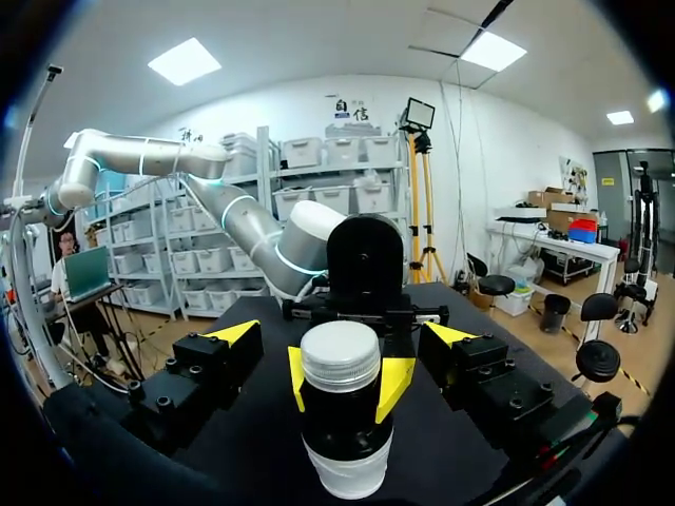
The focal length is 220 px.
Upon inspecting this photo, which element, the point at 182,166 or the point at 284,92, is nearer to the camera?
the point at 182,166

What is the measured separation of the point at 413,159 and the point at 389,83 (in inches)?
49.40

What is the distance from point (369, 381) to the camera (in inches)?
3.63

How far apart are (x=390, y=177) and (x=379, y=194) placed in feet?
1.505

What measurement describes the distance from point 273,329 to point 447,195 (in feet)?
7.471

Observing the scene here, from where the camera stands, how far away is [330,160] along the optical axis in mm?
1708

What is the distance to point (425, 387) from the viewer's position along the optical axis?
26.4 cm

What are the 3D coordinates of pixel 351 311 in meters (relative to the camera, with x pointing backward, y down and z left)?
(-0.180, 0.052, -0.008)

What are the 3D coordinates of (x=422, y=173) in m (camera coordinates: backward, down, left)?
(-2.060, -0.761, -0.809)

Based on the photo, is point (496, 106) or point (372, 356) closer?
point (372, 356)

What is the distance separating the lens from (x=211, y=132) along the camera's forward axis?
6.650 ft

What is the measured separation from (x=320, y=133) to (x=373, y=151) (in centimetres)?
74.4

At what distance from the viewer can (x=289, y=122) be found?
2.032 meters

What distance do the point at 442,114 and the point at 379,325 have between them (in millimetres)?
2666

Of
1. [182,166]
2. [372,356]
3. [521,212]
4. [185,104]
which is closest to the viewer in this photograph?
[372,356]

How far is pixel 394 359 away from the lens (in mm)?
118

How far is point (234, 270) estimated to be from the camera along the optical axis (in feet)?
5.725

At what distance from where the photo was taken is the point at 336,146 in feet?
5.444

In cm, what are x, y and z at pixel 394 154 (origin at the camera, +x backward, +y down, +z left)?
(-165.4, -76.3, -42.6)

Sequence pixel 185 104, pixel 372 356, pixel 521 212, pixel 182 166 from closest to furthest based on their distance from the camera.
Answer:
pixel 372 356
pixel 182 166
pixel 521 212
pixel 185 104

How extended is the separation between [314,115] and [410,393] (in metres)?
2.413

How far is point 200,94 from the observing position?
171.8 centimetres

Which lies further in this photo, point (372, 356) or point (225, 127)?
point (225, 127)
